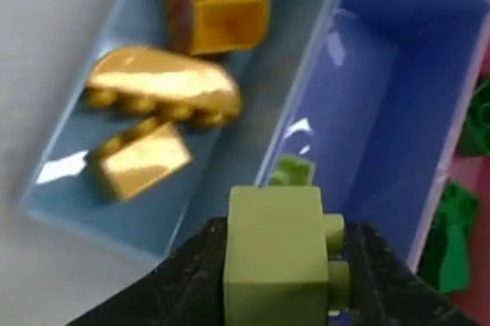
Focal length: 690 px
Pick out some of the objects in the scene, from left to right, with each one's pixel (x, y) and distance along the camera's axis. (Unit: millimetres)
- green toy block: [289, 170], 314 mm
- green toy block: [443, 265], 339 mm

